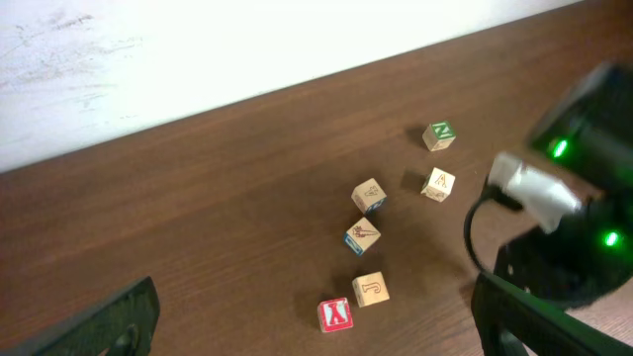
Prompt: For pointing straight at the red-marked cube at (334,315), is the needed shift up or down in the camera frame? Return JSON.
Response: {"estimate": "down"}

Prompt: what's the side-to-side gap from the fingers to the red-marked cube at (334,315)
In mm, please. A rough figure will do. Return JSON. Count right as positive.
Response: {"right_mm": 19}

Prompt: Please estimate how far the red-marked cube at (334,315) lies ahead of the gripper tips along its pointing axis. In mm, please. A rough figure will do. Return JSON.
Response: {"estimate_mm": 169}

